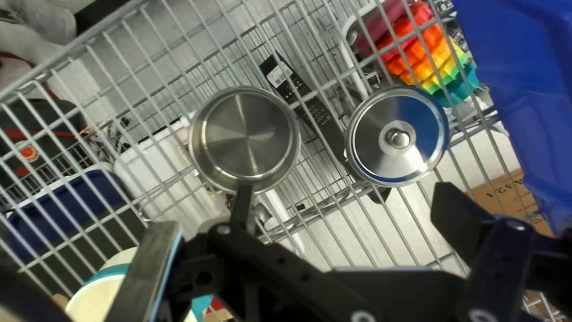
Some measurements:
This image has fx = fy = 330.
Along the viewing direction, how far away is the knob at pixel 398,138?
32 cm
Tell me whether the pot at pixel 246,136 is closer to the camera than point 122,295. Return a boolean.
false
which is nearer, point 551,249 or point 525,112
point 551,249
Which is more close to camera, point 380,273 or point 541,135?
point 380,273
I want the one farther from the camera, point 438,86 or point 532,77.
point 438,86
